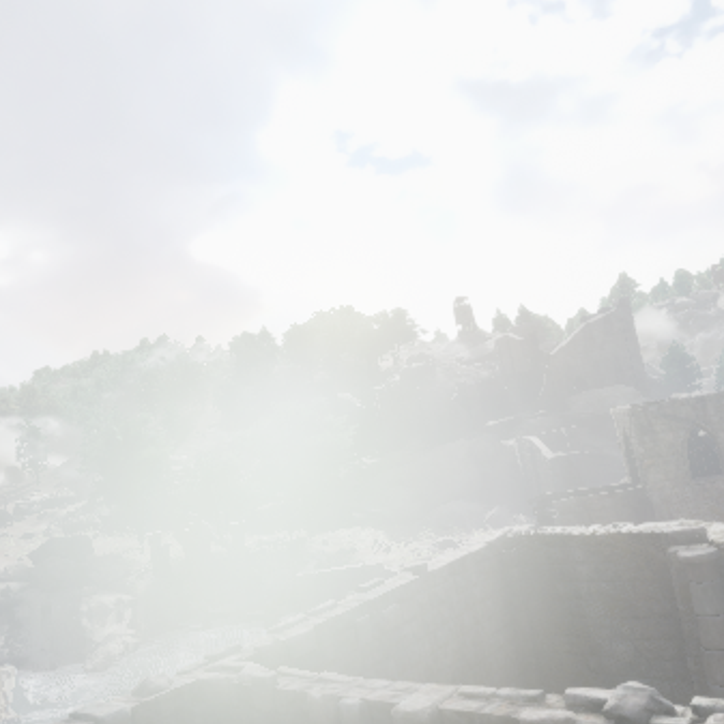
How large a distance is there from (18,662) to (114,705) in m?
46.3

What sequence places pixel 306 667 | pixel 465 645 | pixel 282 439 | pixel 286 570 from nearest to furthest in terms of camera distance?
pixel 306 667
pixel 465 645
pixel 286 570
pixel 282 439

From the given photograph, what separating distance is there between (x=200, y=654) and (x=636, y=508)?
2830cm

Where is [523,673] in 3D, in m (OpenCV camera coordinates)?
(3.87, 7.68, 17.13)

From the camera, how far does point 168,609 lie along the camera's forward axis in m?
50.2

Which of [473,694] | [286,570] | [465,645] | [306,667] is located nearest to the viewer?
[473,694]

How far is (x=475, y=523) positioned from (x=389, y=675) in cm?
5081

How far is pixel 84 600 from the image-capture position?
50994 millimetres

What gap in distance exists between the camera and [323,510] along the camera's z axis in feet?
230

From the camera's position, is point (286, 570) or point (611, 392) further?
point (611, 392)

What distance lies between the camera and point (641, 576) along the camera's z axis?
15.8 metres

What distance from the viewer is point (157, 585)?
52.7 meters

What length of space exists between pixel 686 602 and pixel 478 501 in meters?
55.6

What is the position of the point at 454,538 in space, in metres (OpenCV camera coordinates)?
(6.96, 13.88, 53.86)

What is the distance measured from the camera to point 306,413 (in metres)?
66.0

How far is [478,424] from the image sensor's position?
259 ft

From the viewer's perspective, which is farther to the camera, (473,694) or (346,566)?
(346,566)

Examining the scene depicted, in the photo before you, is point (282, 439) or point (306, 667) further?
point (282, 439)

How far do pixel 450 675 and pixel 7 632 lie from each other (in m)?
47.4

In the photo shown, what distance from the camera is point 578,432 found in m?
66.6

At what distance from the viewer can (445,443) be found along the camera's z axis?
78.1 m

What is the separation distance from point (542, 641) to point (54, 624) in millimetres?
44825

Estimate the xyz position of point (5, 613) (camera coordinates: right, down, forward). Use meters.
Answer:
(-27.67, 19.69, 51.50)
